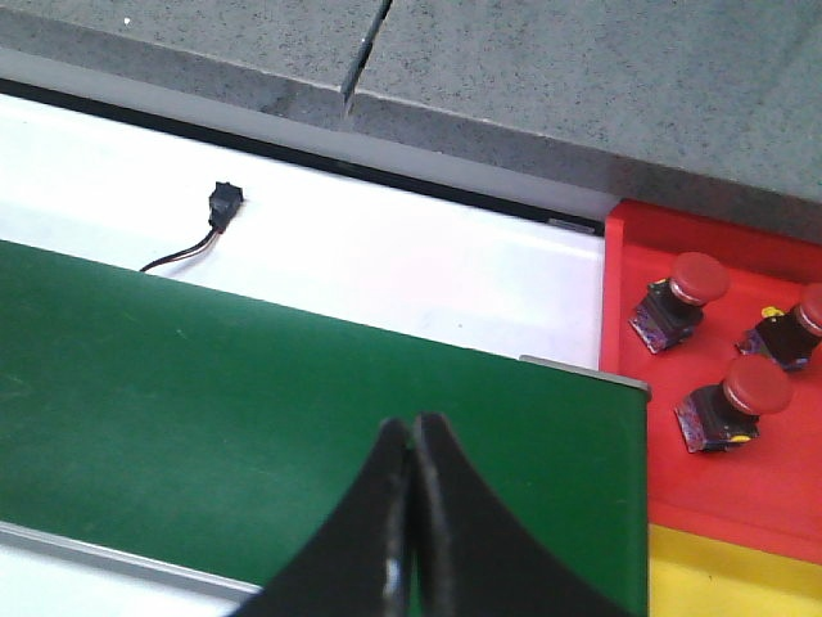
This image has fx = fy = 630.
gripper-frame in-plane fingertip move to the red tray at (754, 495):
221 millimetres to the right / 193 millimetres down.
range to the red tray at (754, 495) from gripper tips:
375 millimetres.
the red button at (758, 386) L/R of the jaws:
Right.
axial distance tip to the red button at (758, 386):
223 millimetres.
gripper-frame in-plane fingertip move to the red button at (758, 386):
201 millimetres to the right / 107 millimetres down.
